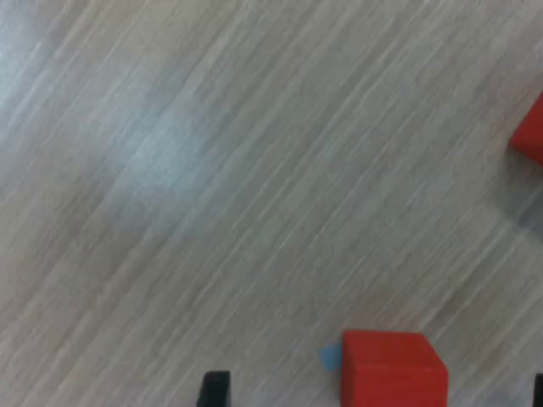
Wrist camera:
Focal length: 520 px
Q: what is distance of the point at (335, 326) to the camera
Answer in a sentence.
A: The camera is 166mm from the point at (335, 326).
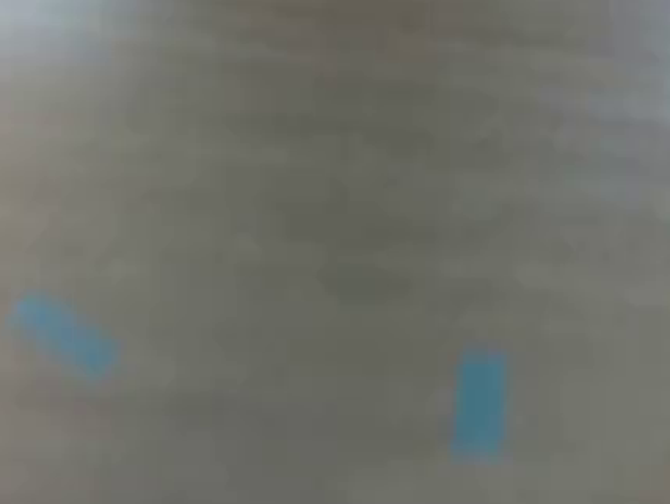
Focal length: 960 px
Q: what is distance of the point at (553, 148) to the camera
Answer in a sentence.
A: The camera is 202mm from the point at (553, 148).
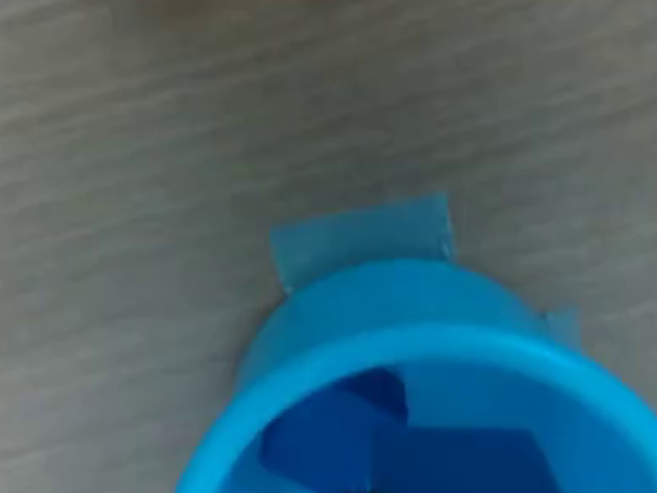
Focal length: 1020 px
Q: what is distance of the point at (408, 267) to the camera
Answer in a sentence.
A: The camera is 239mm from the point at (408, 267).
